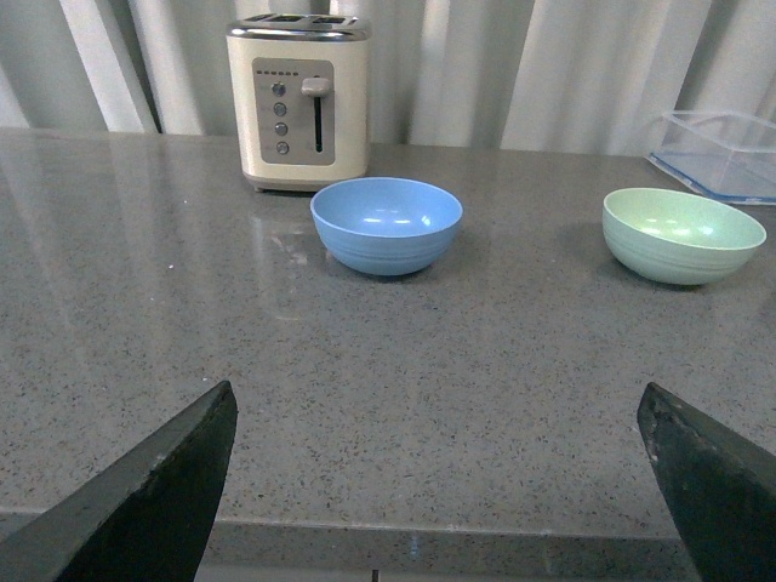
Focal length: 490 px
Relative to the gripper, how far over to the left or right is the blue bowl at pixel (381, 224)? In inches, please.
left: 0.6 in
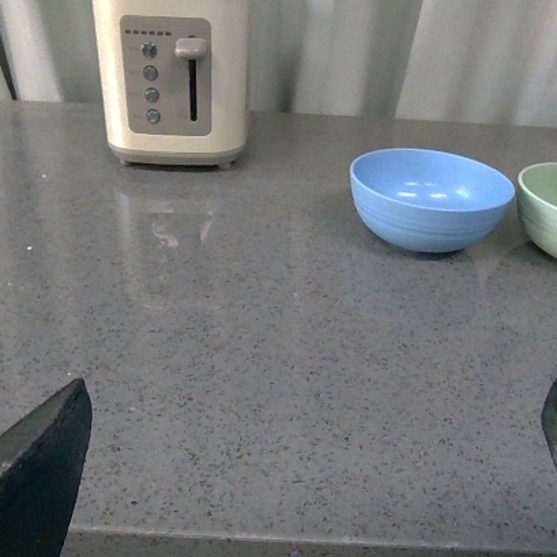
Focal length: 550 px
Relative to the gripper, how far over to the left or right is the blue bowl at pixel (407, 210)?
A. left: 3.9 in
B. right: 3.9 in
B
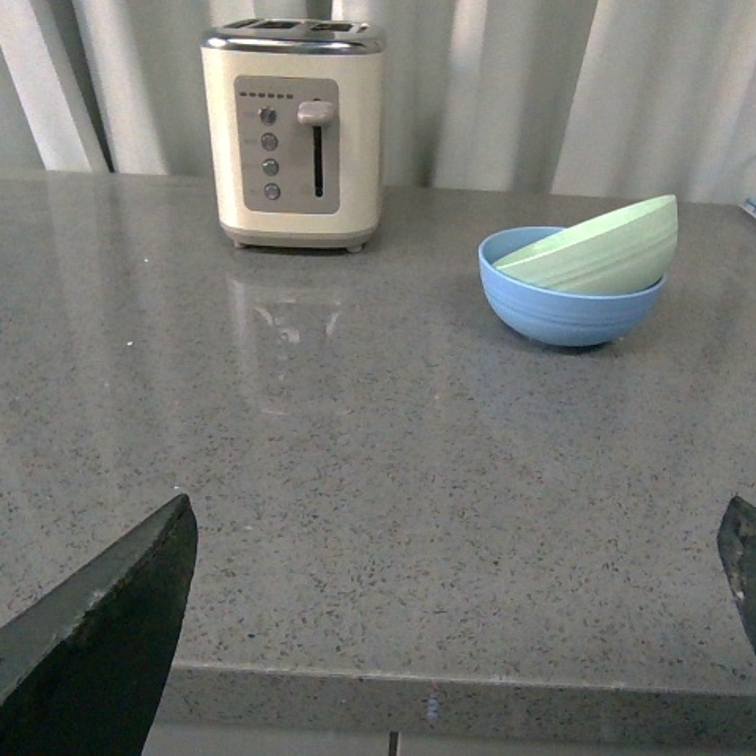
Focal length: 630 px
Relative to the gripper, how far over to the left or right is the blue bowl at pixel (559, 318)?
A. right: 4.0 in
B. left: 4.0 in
A
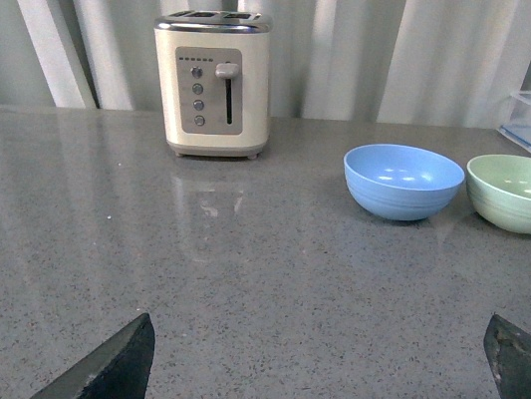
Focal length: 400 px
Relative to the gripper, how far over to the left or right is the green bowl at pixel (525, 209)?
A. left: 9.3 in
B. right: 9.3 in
B
